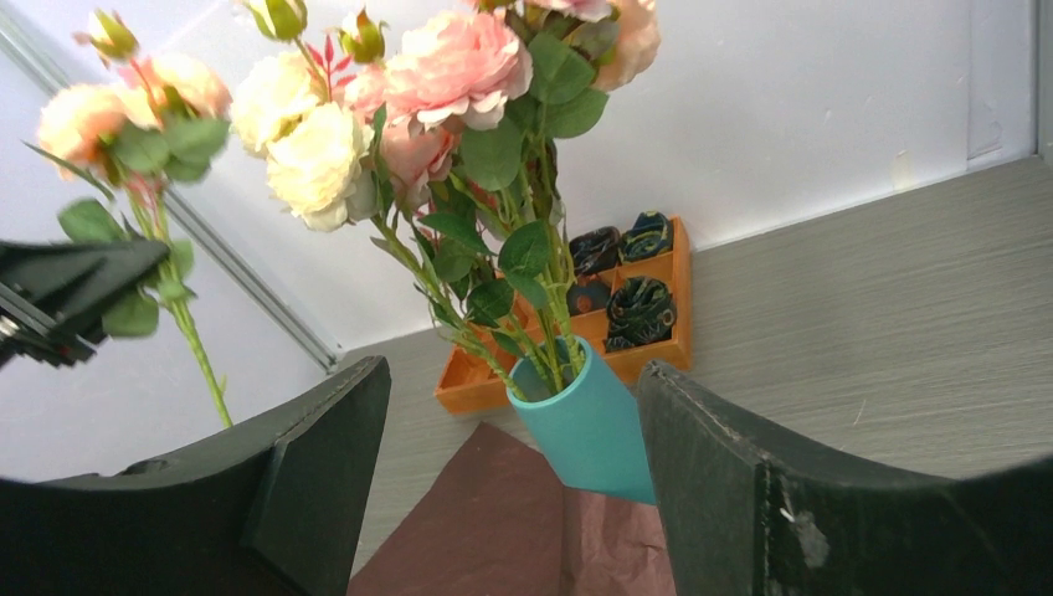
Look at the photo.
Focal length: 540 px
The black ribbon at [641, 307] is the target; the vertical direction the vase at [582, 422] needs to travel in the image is up.
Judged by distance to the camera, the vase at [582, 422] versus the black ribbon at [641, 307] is closer.
